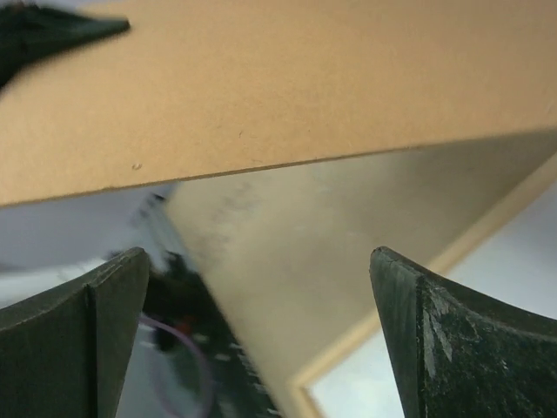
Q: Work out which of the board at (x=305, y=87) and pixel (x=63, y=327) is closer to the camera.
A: Pixel (x=63, y=327).
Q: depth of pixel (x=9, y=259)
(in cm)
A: 74.5 centimetres.
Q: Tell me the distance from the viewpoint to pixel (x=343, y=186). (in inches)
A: 20.9 inches.
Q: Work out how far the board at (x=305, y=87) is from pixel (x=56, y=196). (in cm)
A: 13.7 centimetres.
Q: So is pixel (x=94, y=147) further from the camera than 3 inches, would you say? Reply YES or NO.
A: YES.
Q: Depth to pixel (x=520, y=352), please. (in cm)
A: 6.5 centimetres.
